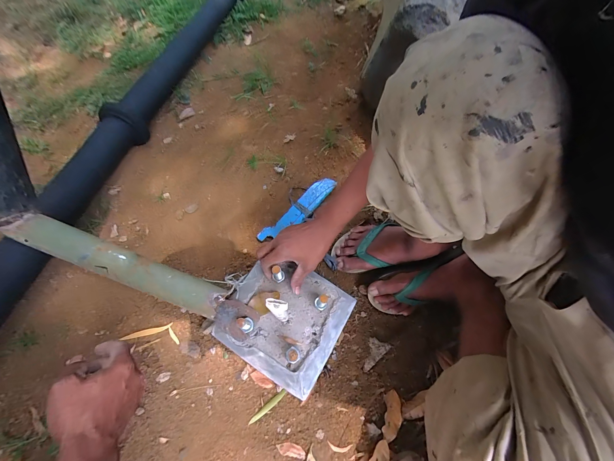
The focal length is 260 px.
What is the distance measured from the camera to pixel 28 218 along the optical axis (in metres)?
0.420

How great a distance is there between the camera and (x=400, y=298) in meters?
0.520

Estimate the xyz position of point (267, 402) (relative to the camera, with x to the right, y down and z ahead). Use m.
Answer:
(-0.073, 0.313, 0.472)

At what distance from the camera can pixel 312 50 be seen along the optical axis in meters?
1.069

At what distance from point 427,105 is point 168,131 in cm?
85.1

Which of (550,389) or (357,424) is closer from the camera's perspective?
(550,389)

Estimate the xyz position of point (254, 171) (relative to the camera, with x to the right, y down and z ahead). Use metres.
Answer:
(-0.146, -0.164, 0.715)

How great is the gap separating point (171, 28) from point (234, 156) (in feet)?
2.632

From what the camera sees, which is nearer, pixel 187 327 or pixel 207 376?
pixel 207 376

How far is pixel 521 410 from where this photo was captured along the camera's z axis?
303 millimetres

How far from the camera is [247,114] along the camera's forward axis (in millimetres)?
840

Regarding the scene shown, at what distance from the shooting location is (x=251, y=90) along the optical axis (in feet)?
2.915

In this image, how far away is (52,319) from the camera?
0.556 meters

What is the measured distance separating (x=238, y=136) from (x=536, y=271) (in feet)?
2.509

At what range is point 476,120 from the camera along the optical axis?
178 mm

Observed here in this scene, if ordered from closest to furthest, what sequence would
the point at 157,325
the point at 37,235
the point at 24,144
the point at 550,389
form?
the point at 550,389 → the point at 37,235 → the point at 157,325 → the point at 24,144

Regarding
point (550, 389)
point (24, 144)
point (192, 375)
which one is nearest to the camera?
point (550, 389)

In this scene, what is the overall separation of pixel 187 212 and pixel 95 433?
0.478 m

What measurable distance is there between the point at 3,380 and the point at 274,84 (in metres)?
1.035

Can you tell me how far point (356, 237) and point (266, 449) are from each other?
1.404 ft

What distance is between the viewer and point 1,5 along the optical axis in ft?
3.500

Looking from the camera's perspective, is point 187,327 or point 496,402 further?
point 187,327

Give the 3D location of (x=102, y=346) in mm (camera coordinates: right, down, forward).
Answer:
(-297, 168, 373)
